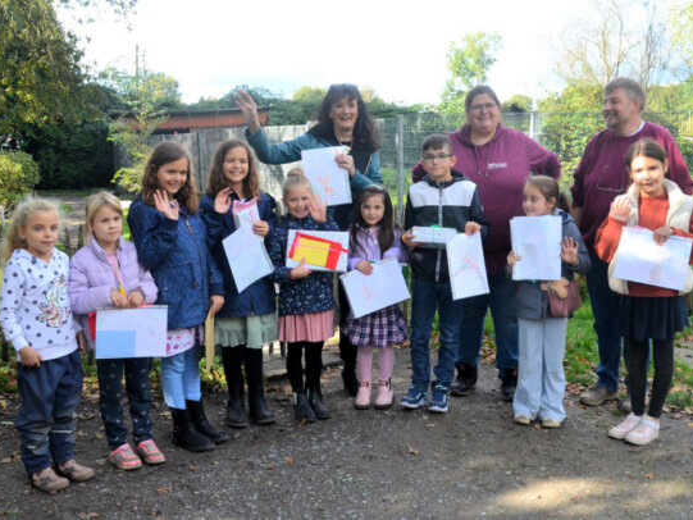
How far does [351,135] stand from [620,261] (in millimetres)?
1976

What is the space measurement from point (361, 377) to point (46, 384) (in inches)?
81.9

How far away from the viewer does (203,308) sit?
4.00 m

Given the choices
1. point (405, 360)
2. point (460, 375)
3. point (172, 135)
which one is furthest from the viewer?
point (172, 135)

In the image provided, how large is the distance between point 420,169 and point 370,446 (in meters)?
1.96

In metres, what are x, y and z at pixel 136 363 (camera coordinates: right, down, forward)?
(-1.18, 0.58, 3.82)

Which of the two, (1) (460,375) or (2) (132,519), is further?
(1) (460,375)

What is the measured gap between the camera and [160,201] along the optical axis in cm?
374

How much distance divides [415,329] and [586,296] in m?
4.54

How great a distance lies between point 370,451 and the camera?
4.08 metres

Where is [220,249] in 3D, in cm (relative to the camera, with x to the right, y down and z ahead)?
(-77, -7, 418)

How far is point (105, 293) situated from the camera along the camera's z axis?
3.61 metres

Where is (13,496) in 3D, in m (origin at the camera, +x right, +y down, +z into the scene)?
(-1.73, 1.23, 3.56)

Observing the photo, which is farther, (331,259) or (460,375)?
(460,375)

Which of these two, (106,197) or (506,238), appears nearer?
(106,197)

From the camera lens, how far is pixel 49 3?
1161 centimetres

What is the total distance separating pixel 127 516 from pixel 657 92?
31.7 m

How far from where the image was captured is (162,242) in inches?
147

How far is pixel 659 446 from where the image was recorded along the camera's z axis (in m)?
4.08

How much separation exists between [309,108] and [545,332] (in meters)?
27.0

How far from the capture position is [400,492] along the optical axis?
3568 millimetres

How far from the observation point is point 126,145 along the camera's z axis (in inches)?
907

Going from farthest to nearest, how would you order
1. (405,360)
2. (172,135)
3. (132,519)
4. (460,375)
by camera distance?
1. (172,135)
2. (405,360)
3. (460,375)
4. (132,519)
